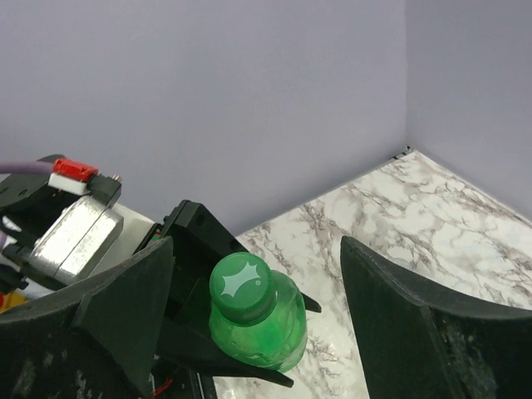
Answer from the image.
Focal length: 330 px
1. Tell me the gap between the fingertips and the green cap. (Unit: cm) A rough figure will do. Leave out the unit.
2
2. distance camera the green bottle
(Unit: cm) A rough figure will do. Leave out the unit.
16
